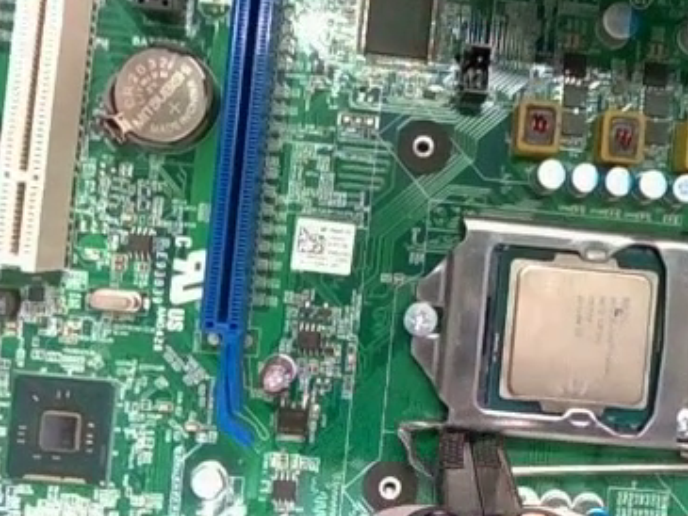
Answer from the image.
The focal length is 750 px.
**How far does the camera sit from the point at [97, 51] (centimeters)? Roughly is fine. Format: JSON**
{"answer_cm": 17}

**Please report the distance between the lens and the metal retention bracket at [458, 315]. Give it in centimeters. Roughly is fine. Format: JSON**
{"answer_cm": 16}

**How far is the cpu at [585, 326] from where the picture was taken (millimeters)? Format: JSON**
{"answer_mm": 157}

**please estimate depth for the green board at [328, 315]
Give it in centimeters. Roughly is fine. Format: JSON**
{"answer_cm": 17}

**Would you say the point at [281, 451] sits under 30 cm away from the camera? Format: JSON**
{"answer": true}

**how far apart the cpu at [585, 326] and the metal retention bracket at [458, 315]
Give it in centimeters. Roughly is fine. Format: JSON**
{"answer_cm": 3}

